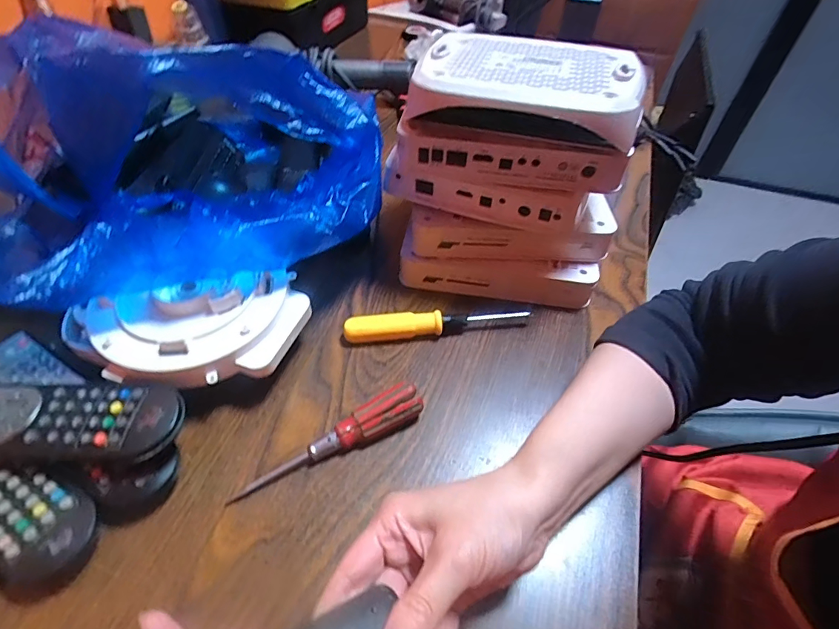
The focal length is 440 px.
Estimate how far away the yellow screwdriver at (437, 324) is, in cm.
37.9
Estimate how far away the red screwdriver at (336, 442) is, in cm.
30.4
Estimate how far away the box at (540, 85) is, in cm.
33.1
